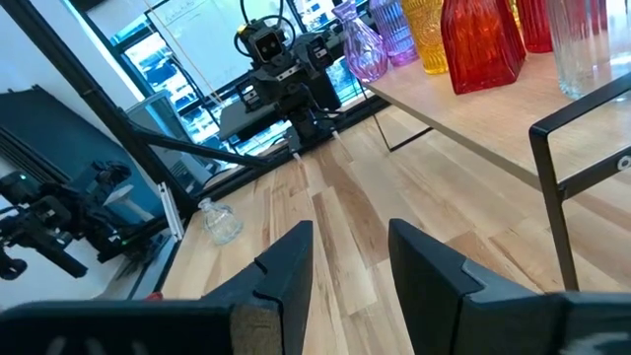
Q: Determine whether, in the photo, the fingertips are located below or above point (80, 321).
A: above
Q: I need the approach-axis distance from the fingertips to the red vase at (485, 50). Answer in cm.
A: about 18.8 cm
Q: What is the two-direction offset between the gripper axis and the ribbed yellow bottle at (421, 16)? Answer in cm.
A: 9.5 cm right / 9.9 cm up
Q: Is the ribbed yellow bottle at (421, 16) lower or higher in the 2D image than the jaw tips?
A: higher
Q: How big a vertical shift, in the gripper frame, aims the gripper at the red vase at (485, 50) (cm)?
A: 6.3 cm up
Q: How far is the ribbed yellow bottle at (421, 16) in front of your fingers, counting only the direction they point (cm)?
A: about 28.3 cm
